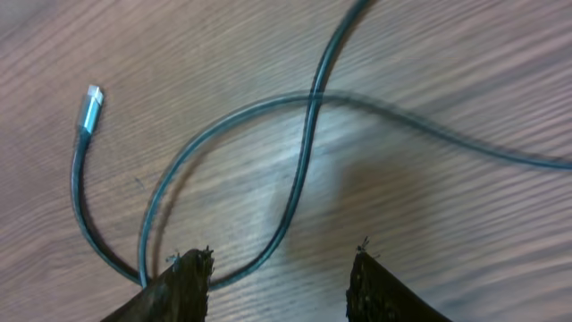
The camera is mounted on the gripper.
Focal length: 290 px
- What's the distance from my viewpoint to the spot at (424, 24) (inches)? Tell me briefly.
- The distance from the camera to the spot at (424, 24) is 5.8 inches.
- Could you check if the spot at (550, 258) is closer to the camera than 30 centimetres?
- yes
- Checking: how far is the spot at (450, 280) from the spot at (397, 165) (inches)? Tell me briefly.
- The 3D distance between the spot at (450, 280) and the spot at (397, 165) comes to 2.4 inches.
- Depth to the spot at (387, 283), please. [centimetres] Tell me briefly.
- Seen from the camera, the spot at (387, 283) lies at a depth of 7.0 centimetres.
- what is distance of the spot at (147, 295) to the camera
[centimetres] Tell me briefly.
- From where the picture was taken, the spot at (147, 295) is about 6.2 centimetres away.
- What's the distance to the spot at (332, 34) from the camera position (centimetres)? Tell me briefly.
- The spot at (332, 34) sits 15.9 centimetres from the camera.
